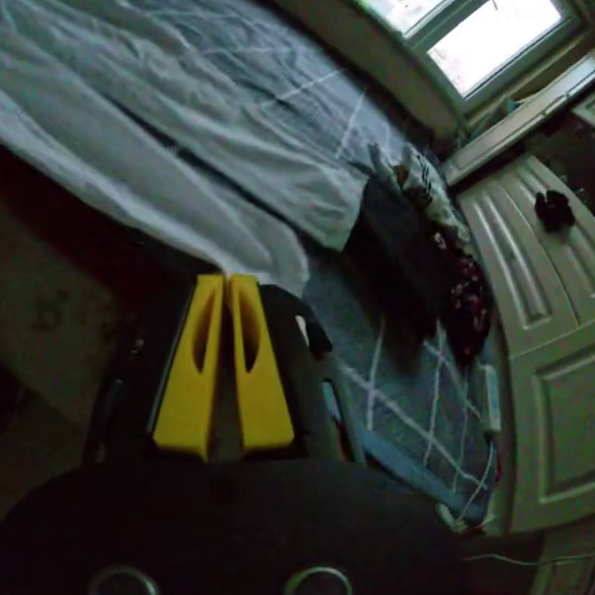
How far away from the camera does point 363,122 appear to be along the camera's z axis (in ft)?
3.925

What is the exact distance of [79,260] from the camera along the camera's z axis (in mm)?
221

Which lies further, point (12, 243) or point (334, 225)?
point (334, 225)

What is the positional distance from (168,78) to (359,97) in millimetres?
1491

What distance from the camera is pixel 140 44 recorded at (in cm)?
37.4

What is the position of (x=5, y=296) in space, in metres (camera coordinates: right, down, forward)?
(-0.273, 0.004, 0.164)

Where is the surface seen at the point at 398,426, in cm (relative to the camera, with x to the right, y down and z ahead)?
(20.1, 24.2, 48.9)

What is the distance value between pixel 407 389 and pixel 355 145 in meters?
0.828

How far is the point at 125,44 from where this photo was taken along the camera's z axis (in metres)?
0.346

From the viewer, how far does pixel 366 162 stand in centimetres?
91.0

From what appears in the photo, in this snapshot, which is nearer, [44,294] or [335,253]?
[44,294]

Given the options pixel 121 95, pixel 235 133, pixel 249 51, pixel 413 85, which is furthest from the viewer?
pixel 413 85

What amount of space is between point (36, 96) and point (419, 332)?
81.6cm

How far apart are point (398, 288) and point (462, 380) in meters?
0.467

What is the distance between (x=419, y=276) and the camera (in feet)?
2.013

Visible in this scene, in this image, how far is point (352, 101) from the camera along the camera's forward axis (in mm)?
1282

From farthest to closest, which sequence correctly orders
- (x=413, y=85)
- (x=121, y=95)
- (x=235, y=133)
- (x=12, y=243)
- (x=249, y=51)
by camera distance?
(x=413, y=85) → (x=249, y=51) → (x=235, y=133) → (x=121, y=95) → (x=12, y=243)

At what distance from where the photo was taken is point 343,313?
489 millimetres

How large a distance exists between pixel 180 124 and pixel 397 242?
1.652 feet

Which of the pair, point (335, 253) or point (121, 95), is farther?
point (335, 253)

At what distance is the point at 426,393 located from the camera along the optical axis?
1.964 feet

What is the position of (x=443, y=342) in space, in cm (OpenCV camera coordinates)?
(42.2, 13.0, 74.9)

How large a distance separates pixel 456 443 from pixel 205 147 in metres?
0.928
